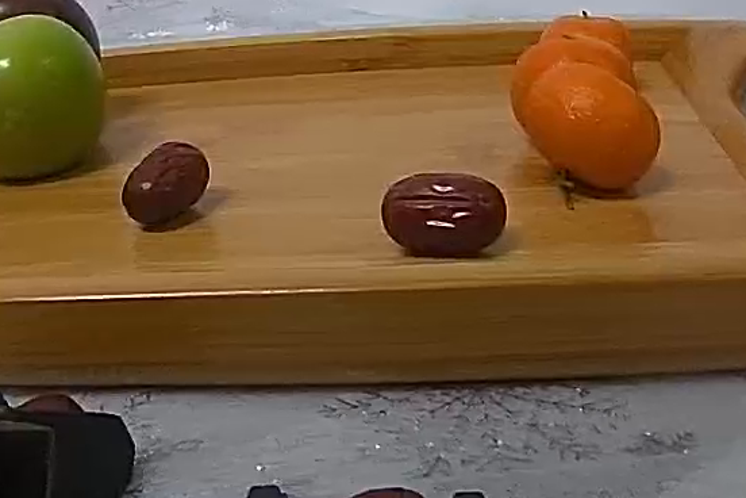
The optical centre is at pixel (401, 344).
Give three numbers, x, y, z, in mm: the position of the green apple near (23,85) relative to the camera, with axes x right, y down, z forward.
(-119, -62, 327)
